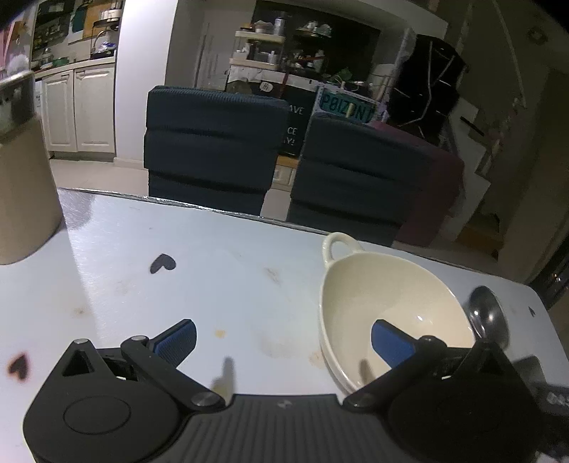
Operator: Measure the white table at (213, 271) to the cream bowl at (388, 306), straight line. Round it.
Robot: about 0.2 meters
Operator: Of the two, the spot at pixel (115, 188) and the spot at pixel (246, 320), which one is farther back?
Robot: the spot at pixel (115, 188)
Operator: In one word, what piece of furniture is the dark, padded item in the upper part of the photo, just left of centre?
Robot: Chair
Operator: Tell me the distance from the viewpoint to the spot at pixel (387, 89). Round it.
Robot: about 1.3 meters
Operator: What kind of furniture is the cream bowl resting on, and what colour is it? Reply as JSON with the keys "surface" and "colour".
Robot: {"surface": "table", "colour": "white"}
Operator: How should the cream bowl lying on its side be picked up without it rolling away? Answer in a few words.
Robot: Grip the rim gently but firmly
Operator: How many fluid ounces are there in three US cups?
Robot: There are 24 US fluid ounces in three US cups.
